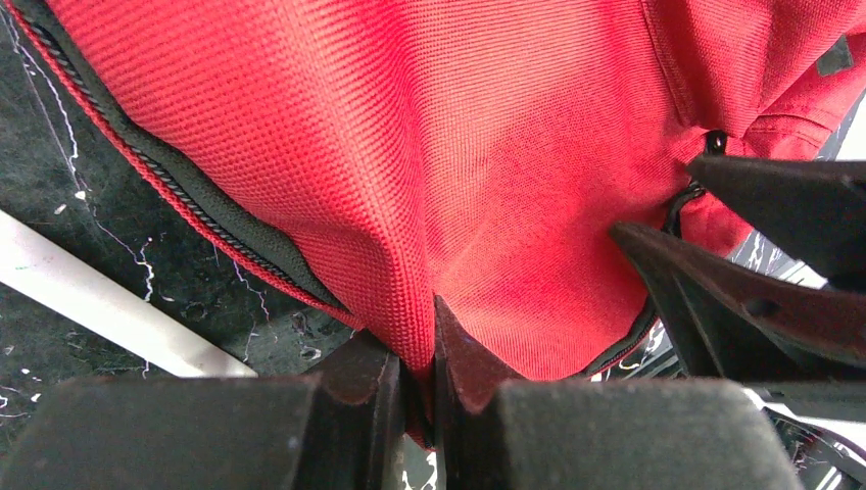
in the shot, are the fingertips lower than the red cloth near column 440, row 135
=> yep
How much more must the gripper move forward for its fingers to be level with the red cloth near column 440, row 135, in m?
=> ~0.031 m
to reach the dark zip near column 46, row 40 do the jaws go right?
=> nope
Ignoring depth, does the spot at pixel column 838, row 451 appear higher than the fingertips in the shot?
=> nope
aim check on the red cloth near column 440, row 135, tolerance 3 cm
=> nope
